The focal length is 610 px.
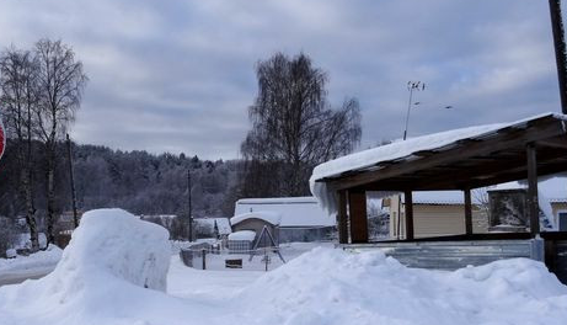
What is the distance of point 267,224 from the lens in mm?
40896

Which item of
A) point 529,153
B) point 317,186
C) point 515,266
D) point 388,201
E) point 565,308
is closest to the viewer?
point 565,308

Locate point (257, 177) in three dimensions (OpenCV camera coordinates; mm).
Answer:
(-1951, 1149, 45352)

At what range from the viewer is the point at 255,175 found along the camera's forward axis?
45.2m

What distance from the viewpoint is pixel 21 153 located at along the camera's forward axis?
32.5 metres

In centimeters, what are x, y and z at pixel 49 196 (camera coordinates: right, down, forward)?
(-1337, 191, 3391)

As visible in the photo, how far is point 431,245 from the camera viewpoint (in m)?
10.9

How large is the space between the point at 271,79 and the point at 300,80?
6.80 feet

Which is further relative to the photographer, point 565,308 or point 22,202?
point 22,202

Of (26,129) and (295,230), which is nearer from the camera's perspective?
(26,129)

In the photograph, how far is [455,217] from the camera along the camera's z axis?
3540cm

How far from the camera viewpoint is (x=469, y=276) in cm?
734

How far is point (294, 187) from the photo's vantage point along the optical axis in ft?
150

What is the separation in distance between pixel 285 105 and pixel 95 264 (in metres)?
36.9

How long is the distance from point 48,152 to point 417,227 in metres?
21.1

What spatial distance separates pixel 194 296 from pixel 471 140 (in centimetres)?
502

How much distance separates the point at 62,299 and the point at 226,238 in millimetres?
31436

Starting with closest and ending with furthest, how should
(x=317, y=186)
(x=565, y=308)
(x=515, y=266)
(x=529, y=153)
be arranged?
(x=565, y=308) → (x=515, y=266) → (x=529, y=153) → (x=317, y=186)

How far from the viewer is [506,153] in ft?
37.2

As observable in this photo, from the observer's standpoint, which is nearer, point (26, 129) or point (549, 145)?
point (549, 145)

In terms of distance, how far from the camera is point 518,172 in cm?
1500

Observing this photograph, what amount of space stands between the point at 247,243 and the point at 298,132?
503 inches

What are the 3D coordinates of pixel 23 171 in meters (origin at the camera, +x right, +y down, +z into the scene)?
(-14.17, 0.48, 32.33)
